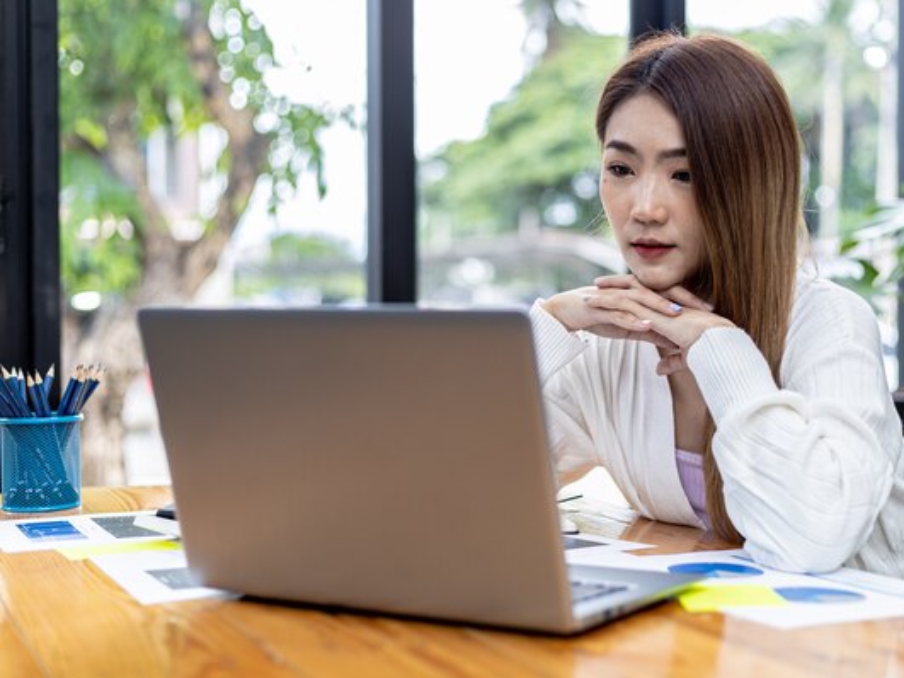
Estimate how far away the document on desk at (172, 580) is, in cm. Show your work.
Opposite edges: (90, 559), (236, 596)
Physical size across the line of sight ≈ 13.3 cm
Apparent size = √((236 − 90)² + (596 − 559)²) = 151 px
Focal length ≈ 1320 px
Distance = focal length × physical size ÷ apparent size = 1320 × 13.3 ÷ 151 = 116.3 cm
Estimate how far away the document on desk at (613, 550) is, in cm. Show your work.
Opposite edges: (562, 540), (654, 546)
Physical size across the line of sight ≈ 9.1 cm
Apparent size = √((654 − 562)² + (546 − 540)²) = 92 px
Distance = focal length × physical size ÷ apparent size = 1320 × 9.1 ÷ 92 = 130.6 cm
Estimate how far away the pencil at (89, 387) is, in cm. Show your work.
Opposite edges: (85, 366), (81, 412)
Physical size across the line of sight ≈ 5.4 cm
Apparent size = √((85 − 81)² + (412 − 366)²) = 46 px
Distance = focal length × physical size ÷ apparent size = 1320 × 5.4 ÷ 46 = 155.0 cm
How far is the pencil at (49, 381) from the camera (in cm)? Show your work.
Opposite edges: (50, 365), (51, 402)
Physical size across the line of sight ≈ 4.4 cm
Apparent size = √((51 − 50)² + (402 − 365)²) = 37 px
Distance = focal length × physical size ÷ apparent size = 1320 × 4.4 ÷ 37 = 157.0 cm
